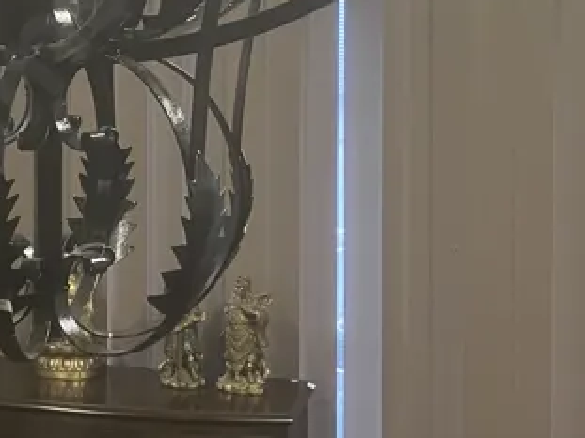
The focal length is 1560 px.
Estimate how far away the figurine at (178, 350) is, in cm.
335.9
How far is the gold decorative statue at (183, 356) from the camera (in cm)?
335.9
